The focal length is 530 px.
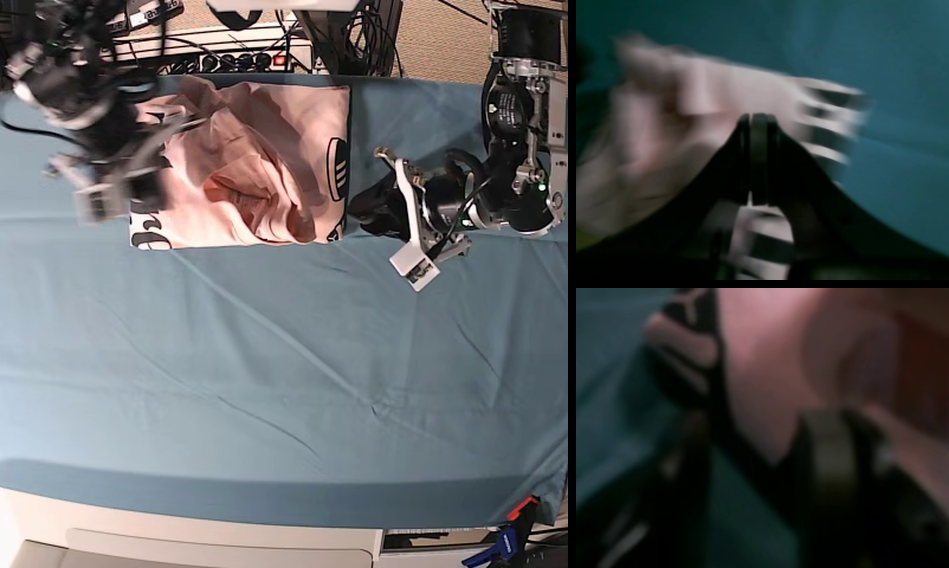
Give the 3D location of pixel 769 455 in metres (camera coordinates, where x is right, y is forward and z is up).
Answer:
(0.002, 0.155, -0.008)

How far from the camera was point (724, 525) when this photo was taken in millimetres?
154

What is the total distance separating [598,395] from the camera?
5.85 inches

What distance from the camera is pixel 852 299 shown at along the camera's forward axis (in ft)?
0.540

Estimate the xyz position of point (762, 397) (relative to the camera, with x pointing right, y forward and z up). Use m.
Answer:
(0.000, 0.151, 0.008)

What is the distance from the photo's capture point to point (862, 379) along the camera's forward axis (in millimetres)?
163

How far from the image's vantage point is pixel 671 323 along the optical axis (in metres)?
0.147

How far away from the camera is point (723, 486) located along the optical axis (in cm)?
15.6

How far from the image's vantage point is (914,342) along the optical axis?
0.545ft

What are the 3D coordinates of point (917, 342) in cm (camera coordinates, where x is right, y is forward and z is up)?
(4.8, 16.6, 2.6)

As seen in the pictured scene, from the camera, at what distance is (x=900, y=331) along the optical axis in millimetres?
165

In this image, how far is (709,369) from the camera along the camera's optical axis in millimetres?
150

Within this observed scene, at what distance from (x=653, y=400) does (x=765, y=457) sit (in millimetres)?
36

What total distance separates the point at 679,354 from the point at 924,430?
0.080m
